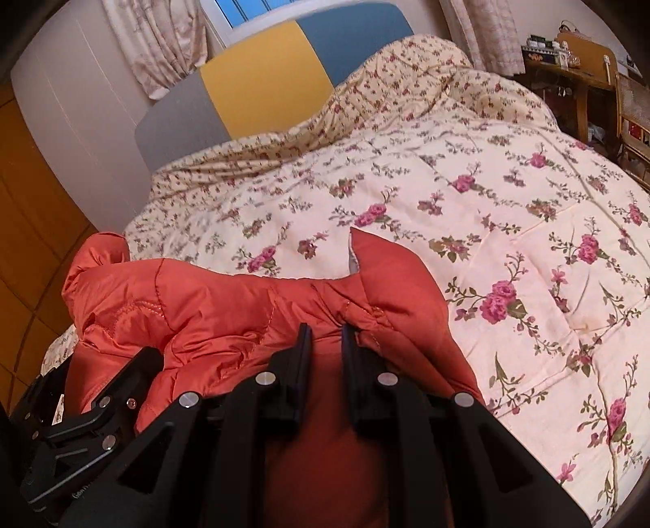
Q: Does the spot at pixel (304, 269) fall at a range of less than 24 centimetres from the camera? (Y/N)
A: Y
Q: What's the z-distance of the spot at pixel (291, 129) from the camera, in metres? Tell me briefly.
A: The estimated depth of the spot at pixel (291, 129) from the camera is 0.638 metres.
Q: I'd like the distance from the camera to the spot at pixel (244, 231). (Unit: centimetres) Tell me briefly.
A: In camera coordinates, the spot at pixel (244, 231) has a depth of 25.2 centimetres.
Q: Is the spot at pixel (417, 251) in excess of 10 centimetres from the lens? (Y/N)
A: Y
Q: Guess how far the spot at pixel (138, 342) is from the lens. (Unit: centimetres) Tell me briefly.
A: The spot at pixel (138, 342) sits 10.4 centimetres from the camera.
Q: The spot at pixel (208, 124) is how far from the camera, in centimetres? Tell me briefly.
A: In this image, the depth of the spot at pixel (208, 124) is roughly 67.9 centimetres.
